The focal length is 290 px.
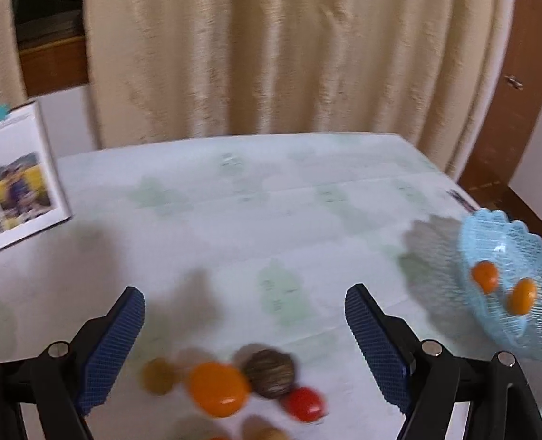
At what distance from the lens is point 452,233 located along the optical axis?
1.161ft

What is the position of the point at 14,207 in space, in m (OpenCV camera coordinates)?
(-0.281, -0.011, 0.230)

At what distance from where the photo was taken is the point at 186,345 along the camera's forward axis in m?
0.209

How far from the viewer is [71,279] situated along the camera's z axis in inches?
9.02

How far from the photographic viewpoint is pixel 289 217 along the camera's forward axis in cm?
33.5

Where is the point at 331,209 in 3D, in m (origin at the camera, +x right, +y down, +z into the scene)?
(0.074, -0.012, 0.354)

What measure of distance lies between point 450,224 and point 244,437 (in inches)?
14.76

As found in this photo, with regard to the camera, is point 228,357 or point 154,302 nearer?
point 228,357

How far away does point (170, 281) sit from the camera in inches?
9.89

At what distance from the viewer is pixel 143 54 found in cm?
47.6

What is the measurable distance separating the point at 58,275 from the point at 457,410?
0.395 meters

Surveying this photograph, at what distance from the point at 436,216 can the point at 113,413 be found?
0.440 meters

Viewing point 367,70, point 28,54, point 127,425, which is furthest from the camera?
point 367,70

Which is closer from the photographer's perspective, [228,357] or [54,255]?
[228,357]

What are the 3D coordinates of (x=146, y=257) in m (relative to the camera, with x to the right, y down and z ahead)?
(-0.120, 0.037, 0.265)

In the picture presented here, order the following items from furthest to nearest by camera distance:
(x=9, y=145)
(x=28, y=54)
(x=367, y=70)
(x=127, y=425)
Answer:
(x=367, y=70) → (x=28, y=54) → (x=9, y=145) → (x=127, y=425)

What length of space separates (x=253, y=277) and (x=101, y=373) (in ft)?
0.675

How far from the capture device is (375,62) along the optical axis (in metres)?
0.684

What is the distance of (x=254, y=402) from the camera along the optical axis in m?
0.183

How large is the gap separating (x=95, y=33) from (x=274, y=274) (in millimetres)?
491

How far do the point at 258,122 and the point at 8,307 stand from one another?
56.0cm

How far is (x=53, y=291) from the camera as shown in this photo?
214mm

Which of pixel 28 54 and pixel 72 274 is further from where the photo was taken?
pixel 28 54
